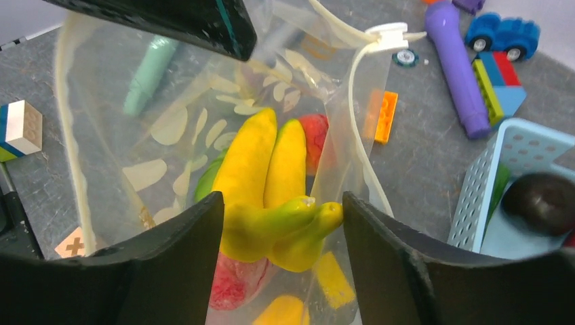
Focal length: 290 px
The spot at pixel (272, 217) lies at roughly 14 cm from the camera.
The spot at pixel (544, 215) lies at roughly 28 cm from the camera.
The spot at pixel (546, 249) lies at roughly 31 cm from the camera.
The spot at pixel (479, 172) lies at roughly 30 cm from the camera.
The spot at pixel (330, 242) lies at roughly 31 cm from the camera.
The spot at pixel (439, 238) lies at roughly 32 cm from the camera.
The image puts the spot at pixel (184, 290) at a depth of 9 cm.
